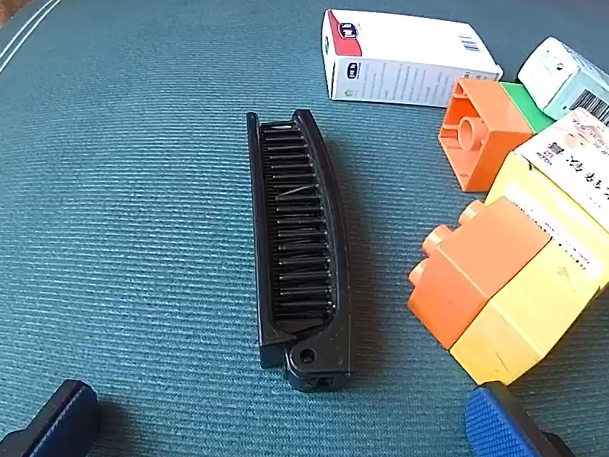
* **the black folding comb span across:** 2.5 cm
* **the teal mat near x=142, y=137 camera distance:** 17.2 cm
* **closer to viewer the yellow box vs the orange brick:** the yellow box
